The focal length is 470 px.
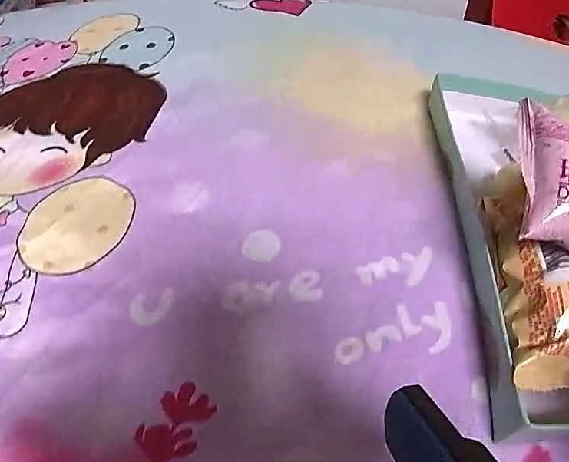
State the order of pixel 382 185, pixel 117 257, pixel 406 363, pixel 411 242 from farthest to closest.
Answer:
pixel 382 185 > pixel 411 242 > pixel 117 257 > pixel 406 363

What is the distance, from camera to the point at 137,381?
0.629 ft

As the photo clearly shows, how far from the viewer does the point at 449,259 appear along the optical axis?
245mm

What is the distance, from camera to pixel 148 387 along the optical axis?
0.19m

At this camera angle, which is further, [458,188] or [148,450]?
[458,188]

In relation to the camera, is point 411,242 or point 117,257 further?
point 411,242

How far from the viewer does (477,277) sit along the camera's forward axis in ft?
0.75

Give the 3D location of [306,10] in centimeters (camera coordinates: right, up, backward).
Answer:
(2.7, 19.7, -39.2)

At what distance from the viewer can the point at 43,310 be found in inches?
8.14

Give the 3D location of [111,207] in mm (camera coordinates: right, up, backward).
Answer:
(-94, 13, -246)

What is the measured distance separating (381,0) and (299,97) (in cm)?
22.0

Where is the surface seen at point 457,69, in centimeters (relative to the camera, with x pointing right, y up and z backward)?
(14.8, 13.2, -35.9)

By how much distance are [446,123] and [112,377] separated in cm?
23.4

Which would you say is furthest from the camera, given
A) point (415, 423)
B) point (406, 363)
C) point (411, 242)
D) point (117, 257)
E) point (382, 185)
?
point (382, 185)

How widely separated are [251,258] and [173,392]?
7.7 cm

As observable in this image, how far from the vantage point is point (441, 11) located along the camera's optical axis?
449 millimetres

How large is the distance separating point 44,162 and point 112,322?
12.2 cm

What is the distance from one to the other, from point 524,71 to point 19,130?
1.366ft

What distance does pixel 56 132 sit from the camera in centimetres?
27.5

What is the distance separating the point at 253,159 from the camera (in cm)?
27.7

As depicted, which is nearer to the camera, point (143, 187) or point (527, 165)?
point (527, 165)

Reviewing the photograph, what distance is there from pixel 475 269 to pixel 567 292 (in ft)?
0.18

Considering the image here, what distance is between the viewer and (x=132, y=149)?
27.5 cm
